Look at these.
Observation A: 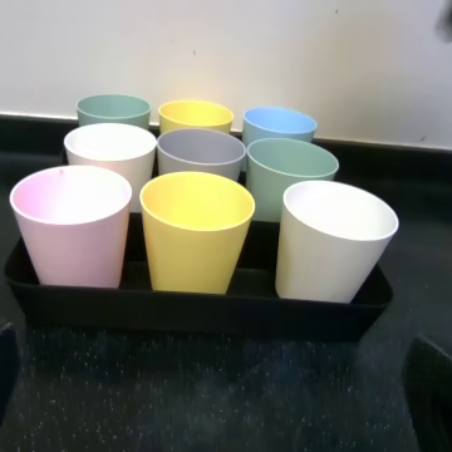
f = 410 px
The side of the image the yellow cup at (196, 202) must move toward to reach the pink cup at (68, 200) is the left.
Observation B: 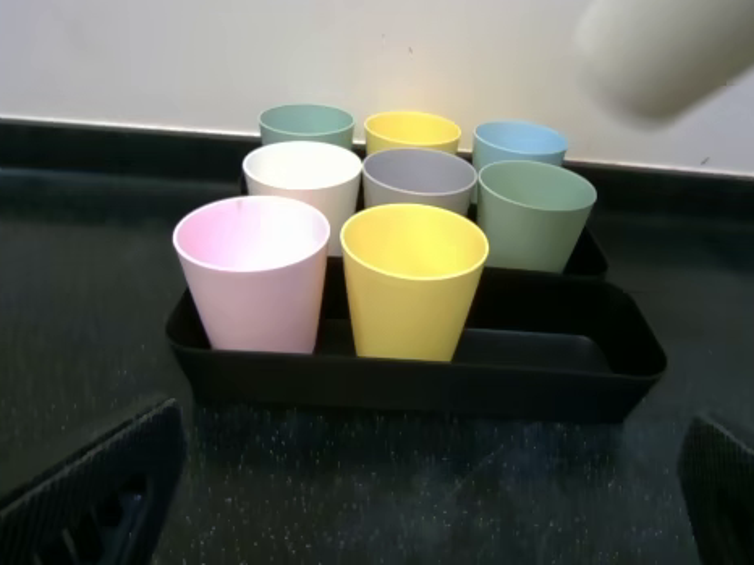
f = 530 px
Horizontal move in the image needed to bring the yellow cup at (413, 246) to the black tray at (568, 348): right.
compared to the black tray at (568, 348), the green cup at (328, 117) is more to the left in this shot.
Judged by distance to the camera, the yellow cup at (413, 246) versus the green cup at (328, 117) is closer.
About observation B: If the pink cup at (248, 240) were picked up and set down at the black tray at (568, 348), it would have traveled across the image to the right.
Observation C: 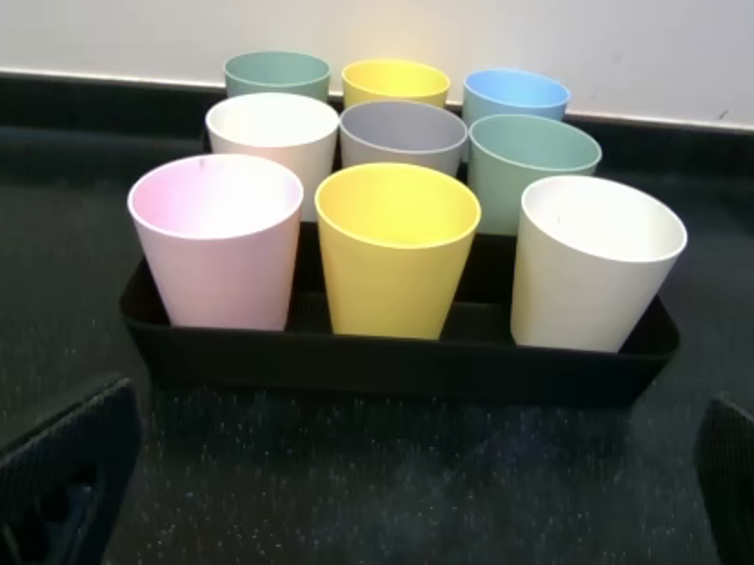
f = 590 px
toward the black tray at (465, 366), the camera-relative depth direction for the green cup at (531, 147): closer
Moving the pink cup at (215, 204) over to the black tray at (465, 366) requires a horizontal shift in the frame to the right.
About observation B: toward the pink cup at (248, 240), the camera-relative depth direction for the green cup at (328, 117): closer
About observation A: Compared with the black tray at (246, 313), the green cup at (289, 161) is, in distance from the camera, farther.
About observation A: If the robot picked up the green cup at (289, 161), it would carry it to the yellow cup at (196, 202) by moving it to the left in the frame.
